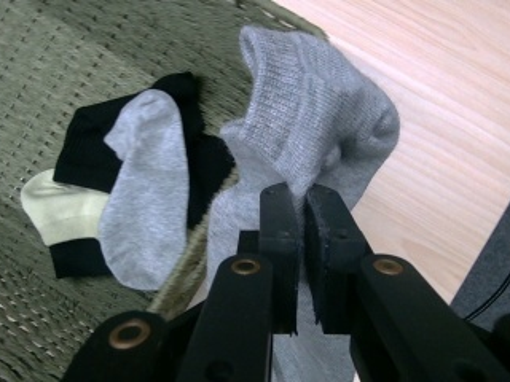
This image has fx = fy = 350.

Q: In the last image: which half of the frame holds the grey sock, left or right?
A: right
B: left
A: B
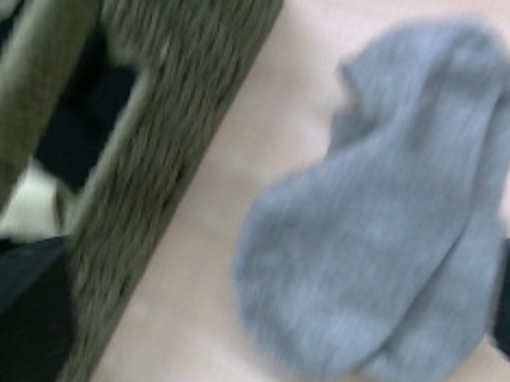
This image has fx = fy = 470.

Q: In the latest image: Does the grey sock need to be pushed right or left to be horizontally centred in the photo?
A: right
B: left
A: B
